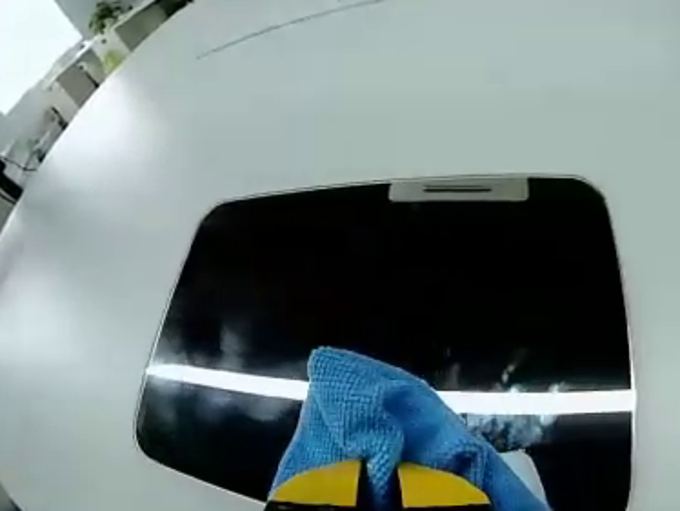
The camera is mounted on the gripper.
Prompt: Give me the range from the camera to point column 488, row 75. Reply in plain English.
Response: Measured from the camera, point column 488, row 75 is 23.2 cm away.

Prompt: Please report the distance between the lens and point column 424, row 168. Reply in plain English.
Response: Measured from the camera, point column 424, row 168 is 20.1 cm away.

Prompt: Is it point column 250, row 97 or point column 191, row 84 that's farther from the camera? Reply in plain English.
Response: Depth comparison of point column 250, row 97 and point column 191, row 84: the farther is point column 191, row 84.

Prompt: What's the straight distance from point column 488, row 75 over to point column 380, row 126? Reply in plain English.
Response: The vector from point column 488, row 75 to point column 380, row 126 has a length of 8.8 cm.

Prompt: Find the distance between point column 162, row 428 and the camera. Reply in plain English.
Response: From the look of it, point column 162, row 428 is 16.6 cm from the camera.

Prompt: What's the z-distance of point column 508, row 171 from the camera? Reply in plain English.
Response: The camera sees point column 508, row 171 at a depth of 18.1 cm.

